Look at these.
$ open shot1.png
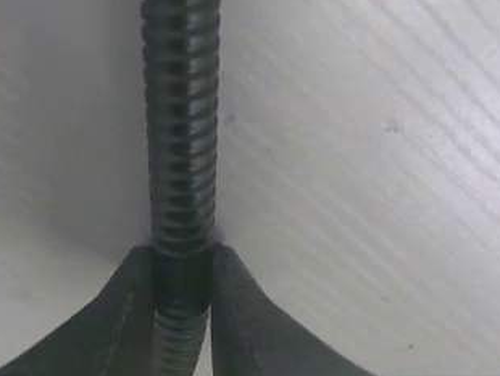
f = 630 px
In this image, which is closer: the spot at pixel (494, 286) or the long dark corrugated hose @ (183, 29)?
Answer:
long dark corrugated hose @ (183, 29)
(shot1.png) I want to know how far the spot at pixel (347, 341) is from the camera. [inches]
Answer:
6.9
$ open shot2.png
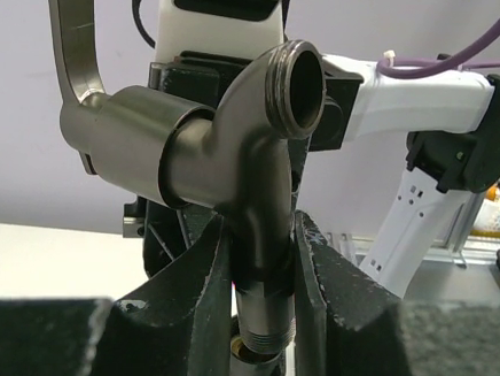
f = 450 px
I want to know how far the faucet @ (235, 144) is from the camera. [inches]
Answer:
3.9
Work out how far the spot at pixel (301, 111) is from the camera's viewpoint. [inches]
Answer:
3.8
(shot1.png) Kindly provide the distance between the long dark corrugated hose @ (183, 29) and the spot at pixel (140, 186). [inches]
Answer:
1.7
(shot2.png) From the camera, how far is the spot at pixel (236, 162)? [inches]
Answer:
4.0
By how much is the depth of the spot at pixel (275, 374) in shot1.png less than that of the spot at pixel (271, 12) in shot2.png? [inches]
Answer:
4.4
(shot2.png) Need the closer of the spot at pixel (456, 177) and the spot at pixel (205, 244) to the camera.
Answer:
spot at pixel (205, 244)
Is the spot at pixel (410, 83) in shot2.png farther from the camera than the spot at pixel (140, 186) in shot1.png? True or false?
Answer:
true
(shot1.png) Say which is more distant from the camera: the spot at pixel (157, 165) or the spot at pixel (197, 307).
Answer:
spot at pixel (197, 307)
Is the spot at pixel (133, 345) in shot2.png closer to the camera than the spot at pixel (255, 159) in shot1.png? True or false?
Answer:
true
